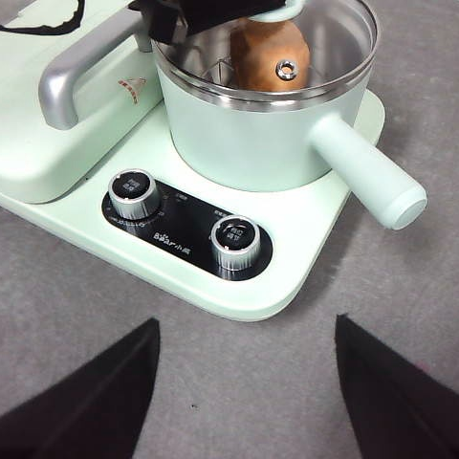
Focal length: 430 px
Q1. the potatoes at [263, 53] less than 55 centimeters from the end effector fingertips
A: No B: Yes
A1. B

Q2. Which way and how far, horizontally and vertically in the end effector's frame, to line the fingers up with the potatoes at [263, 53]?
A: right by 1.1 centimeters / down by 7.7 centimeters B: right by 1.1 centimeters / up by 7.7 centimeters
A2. B

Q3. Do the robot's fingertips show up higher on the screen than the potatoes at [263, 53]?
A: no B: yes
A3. A

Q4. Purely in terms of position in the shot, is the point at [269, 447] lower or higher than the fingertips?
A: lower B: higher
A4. A

